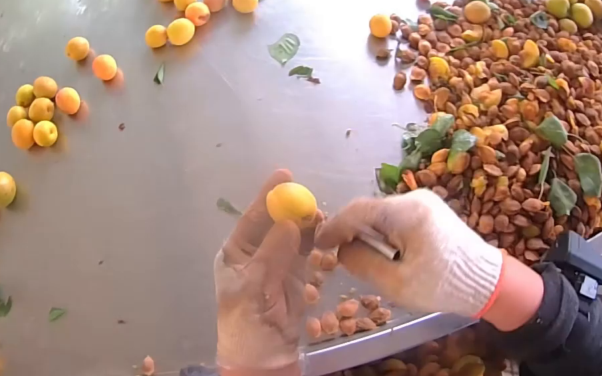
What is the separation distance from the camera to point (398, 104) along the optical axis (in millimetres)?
530

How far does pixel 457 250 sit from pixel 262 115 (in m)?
0.349

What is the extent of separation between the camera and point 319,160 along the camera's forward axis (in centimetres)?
51.1

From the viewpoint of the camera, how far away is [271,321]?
0.271 m

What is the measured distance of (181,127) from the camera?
538 mm

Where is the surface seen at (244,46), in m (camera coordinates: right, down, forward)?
(-0.082, -0.207, 0.568)

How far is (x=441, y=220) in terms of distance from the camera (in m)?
0.264

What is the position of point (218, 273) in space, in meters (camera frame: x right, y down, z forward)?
(-0.061, 0.065, 0.299)

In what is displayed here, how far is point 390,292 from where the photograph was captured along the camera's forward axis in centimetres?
27.0

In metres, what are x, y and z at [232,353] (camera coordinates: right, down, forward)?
(-0.048, 0.123, 0.279)

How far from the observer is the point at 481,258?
258 millimetres

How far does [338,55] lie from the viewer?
0.552 m

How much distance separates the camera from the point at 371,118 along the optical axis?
1.717 ft
